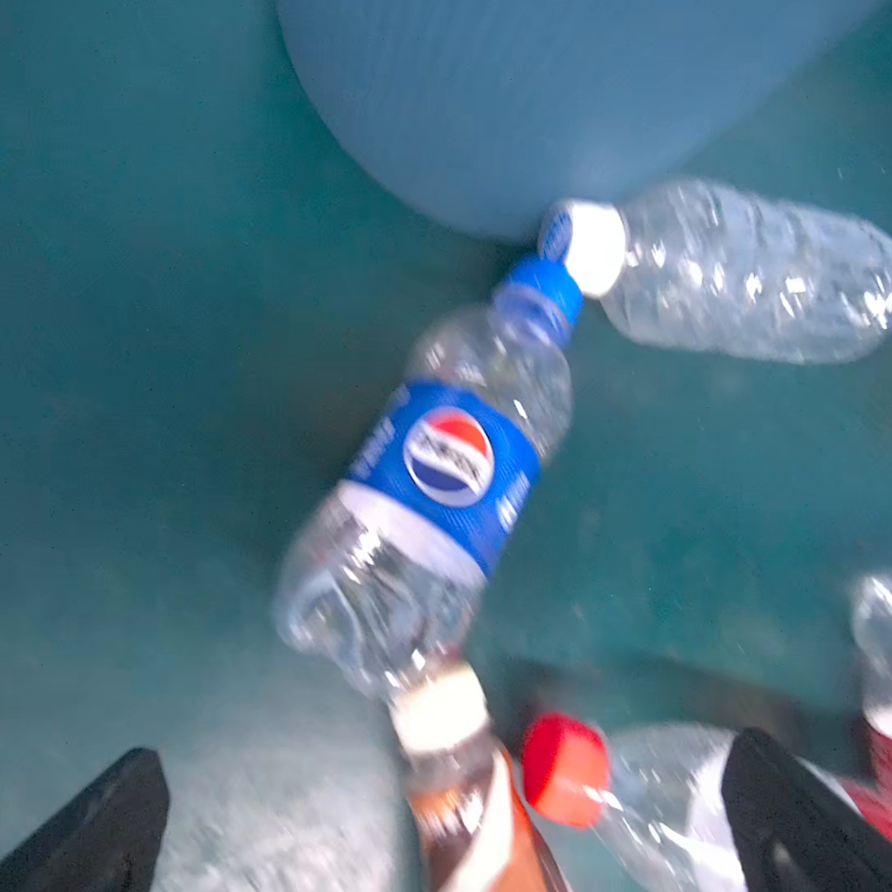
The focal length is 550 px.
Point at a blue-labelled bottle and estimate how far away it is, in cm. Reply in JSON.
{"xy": [389, 560], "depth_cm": 16.1}
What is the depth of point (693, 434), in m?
0.271
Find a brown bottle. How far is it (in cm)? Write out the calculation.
Location: (482, 848)
Endpoints: (415, 820), (512, 778)
Apparent size = sqrt((512 - 415)**2 + (820 - 778)**2) = 106 px
True size ~ 3.5 cm
Depth = focal length * true size / apparent size = 550 * 3.5 / 106 = 18.2 cm
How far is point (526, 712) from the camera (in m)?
0.222
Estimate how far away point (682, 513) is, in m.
0.262
